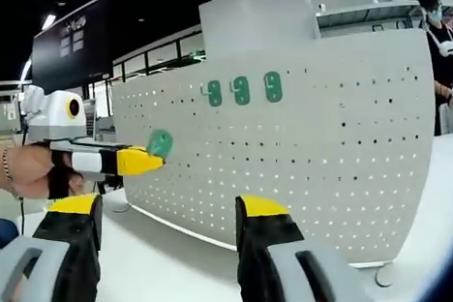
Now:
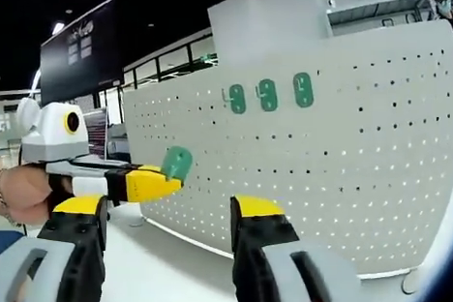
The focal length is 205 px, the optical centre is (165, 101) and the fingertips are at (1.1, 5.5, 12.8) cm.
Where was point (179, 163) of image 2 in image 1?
[162, 143]
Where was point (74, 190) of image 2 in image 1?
[73, 164]
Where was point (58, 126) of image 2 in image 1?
[62, 110]
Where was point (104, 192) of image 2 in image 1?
[98, 166]
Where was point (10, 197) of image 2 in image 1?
[16, 172]
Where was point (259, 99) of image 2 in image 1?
[234, 93]
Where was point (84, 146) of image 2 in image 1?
[82, 130]
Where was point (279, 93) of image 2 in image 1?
[252, 89]
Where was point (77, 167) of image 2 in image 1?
[77, 146]
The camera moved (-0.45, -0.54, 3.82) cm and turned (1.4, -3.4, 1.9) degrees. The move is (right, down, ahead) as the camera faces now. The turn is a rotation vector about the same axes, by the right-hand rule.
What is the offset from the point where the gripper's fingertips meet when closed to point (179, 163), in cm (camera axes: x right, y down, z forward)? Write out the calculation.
Same point in image 1: (162, 143)
Lens distortion: too large to triangulate
Depth by eye ≈ 17.8 cm
Right of the camera = (x − centre x) × depth / focal length = (179 − 165) × 17.8 / 205 = 1.2 cm
Down from the camera = (y − centre y) × depth / focal length = (163 − 101) × 17.8 / 205 = 5.4 cm
From the fingertips = (right, down, depth) − fingertips = (1.2, 5.4, 17.8) − (1.1, 5.5, 12.8) = (0.1, -0.1, 5.0) cm
Between the fingers? no
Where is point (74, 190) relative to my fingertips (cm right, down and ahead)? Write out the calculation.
Same point in image 1: (73, 164)
Lens distortion: too large to triangulate
Depth by eye ≈ 16.0 cm
Right of the camera ≈ -8.3 cm
Down from the camera ≈ 8.0 cm
From the fingertips = (right, down, depth) − fingertips = (-8.3, 8.0, 16.0) − (1.1, 5.5, 12.8) = (-9.4, 2.5, 3.2) cm
Between the fingers? no
